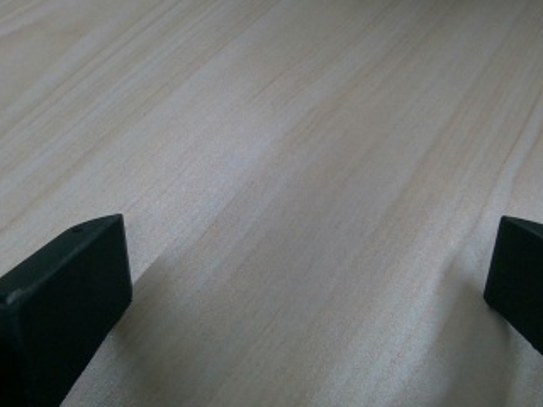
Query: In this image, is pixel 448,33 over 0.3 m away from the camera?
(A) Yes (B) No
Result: B
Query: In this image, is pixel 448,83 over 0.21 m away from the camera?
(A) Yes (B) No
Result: B
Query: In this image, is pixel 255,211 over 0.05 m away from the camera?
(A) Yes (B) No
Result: A
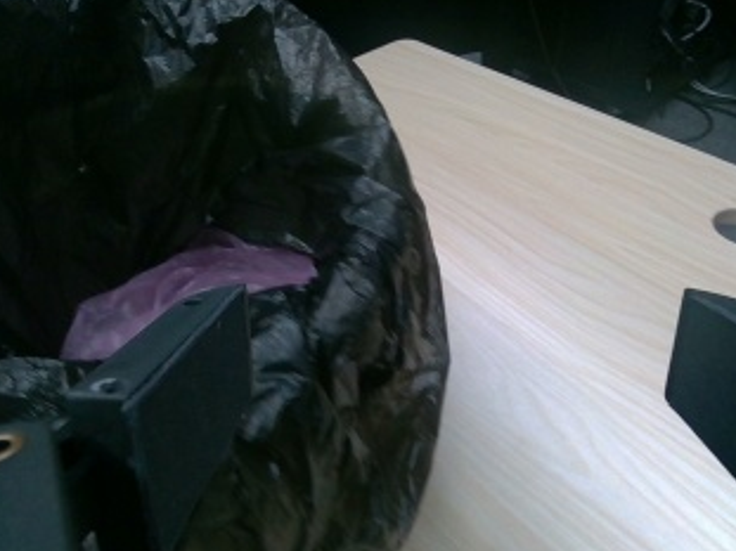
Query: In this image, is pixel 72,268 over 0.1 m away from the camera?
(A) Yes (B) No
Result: A
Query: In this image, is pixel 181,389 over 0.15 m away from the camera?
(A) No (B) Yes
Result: A
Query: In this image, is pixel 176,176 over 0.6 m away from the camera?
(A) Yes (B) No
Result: B
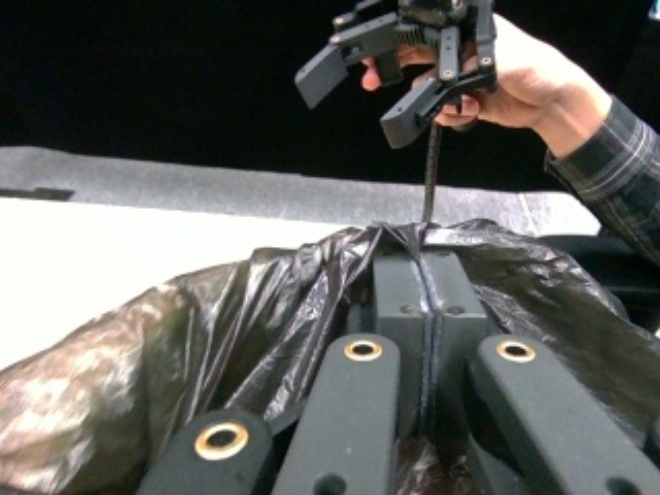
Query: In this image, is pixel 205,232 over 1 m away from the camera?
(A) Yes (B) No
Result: B
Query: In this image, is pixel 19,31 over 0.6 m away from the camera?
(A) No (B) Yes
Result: B
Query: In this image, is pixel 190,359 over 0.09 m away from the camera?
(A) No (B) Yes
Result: B
